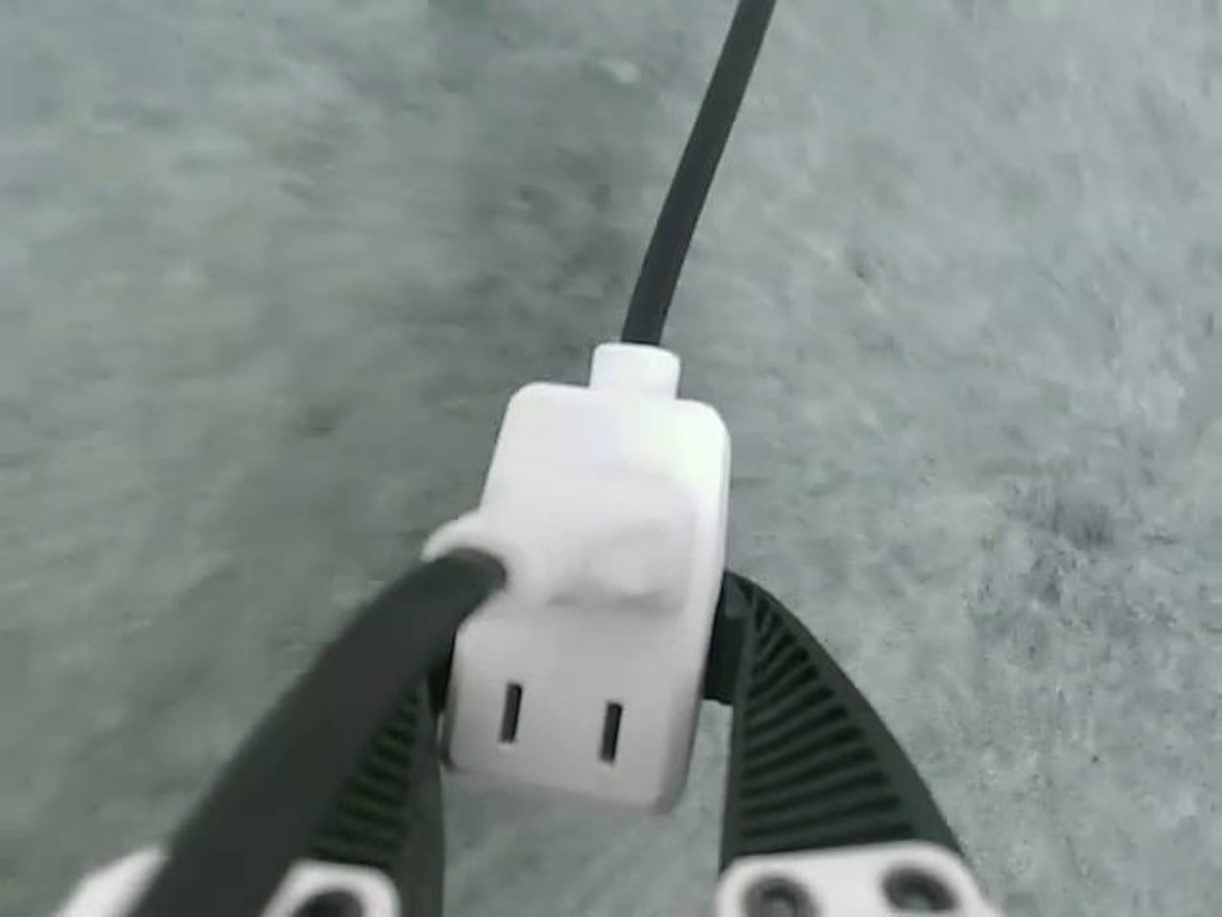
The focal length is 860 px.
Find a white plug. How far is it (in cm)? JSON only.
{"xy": [579, 667], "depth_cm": 10.6}
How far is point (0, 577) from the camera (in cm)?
16.2
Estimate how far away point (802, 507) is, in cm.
19.3
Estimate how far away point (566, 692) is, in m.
0.105
